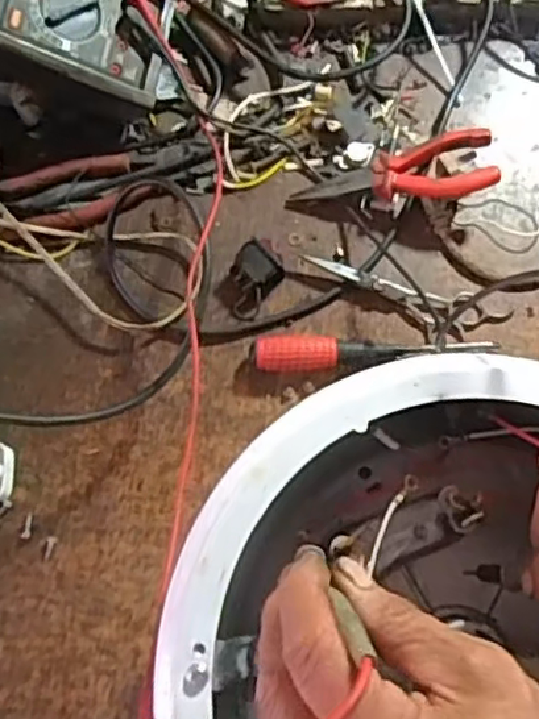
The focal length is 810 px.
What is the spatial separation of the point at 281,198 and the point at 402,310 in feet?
0.397

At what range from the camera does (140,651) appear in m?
0.499

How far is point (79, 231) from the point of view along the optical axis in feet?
1.882

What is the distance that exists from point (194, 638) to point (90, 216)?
34.6 cm

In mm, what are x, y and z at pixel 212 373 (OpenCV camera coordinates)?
(-38, 8, 548)

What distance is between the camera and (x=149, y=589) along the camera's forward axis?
1.670 feet

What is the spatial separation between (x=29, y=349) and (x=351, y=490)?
0.275 m

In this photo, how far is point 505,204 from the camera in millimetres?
573

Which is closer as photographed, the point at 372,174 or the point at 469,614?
the point at 469,614

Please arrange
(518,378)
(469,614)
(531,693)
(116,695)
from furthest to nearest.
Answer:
(116,695) > (469,614) > (518,378) > (531,693)

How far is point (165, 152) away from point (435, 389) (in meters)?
0.328

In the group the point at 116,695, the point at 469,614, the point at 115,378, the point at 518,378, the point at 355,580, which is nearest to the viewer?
the point at 355,580

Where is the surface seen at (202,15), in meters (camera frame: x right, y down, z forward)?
(-0.052, -0.264, 0.598)

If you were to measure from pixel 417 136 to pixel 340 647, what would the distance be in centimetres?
42.5

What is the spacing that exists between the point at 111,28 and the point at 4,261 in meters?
0.183

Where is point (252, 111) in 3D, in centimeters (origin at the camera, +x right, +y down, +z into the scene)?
(-1.3, -18.8, 59.4)

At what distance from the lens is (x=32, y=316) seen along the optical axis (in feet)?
1.851

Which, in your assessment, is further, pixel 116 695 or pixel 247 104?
pixel 247 104

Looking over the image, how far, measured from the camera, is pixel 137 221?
1.904 feet

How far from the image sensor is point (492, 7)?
594mm

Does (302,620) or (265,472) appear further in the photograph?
(265,472)

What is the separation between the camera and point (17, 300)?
56.7 cm

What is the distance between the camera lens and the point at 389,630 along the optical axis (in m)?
0.289
